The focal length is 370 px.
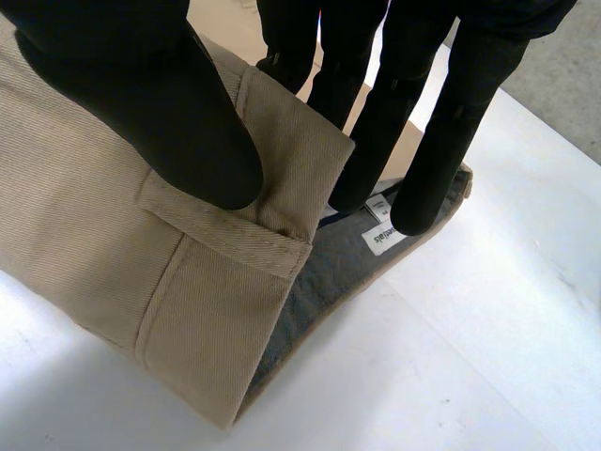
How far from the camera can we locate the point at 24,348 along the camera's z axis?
0.146 meters

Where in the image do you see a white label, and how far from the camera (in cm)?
(384, 236), 25.5 cm

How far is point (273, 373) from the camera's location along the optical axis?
16.8 centimetres

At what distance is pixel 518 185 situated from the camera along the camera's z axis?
39.0 centimetres

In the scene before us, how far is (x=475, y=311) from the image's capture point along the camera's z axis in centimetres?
23.9

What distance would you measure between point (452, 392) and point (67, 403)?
0.593ft

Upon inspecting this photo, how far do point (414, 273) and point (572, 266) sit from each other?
0.181m

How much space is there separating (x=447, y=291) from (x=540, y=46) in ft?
1.786

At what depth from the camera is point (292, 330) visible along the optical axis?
0.186 meters

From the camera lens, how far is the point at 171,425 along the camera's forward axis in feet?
0.481

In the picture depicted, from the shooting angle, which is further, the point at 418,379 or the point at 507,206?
the point at 507,206

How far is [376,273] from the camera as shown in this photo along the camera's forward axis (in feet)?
0.751

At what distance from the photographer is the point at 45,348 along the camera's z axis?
0.486 ft

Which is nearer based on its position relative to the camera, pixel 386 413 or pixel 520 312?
pixel 386 413

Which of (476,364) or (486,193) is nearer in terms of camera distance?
(476,364)

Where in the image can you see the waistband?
[212,327]

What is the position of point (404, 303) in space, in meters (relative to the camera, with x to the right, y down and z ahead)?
(0.064, 0.048, 0.220)

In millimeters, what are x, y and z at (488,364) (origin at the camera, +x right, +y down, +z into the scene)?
(113, 83, 216)

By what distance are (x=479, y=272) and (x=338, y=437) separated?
0.543 ft
